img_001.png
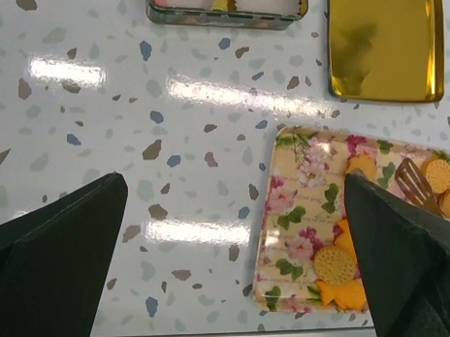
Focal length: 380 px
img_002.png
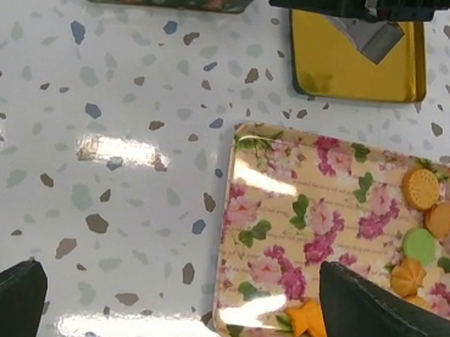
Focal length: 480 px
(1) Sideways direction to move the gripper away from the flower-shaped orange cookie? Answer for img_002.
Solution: left
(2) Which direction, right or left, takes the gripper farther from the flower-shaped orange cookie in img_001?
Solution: left
